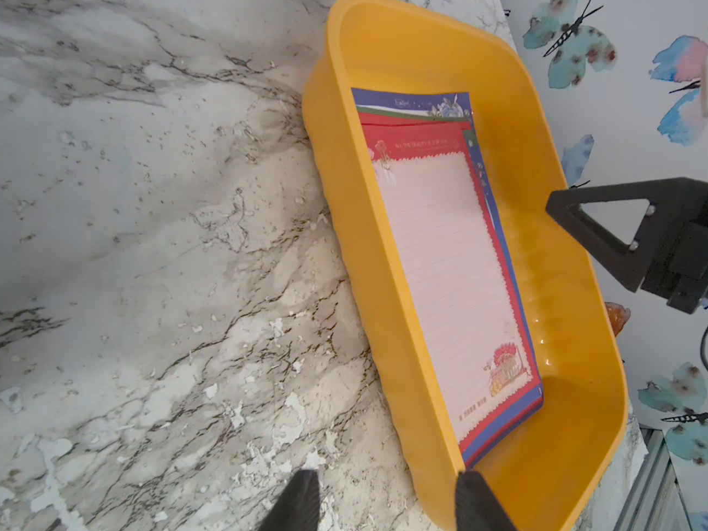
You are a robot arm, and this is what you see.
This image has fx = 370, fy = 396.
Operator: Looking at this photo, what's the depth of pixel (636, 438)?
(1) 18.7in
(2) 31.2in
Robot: (1)
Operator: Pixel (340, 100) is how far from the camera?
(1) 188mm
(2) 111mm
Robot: (1)
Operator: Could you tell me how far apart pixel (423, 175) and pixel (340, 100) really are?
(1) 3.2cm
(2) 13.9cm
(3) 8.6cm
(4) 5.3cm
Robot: (2)
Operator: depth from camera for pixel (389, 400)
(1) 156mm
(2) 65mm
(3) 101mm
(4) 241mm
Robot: (4)
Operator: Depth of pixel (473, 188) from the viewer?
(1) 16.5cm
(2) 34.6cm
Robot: (2)
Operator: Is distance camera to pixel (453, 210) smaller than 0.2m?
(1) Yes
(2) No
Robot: (2)
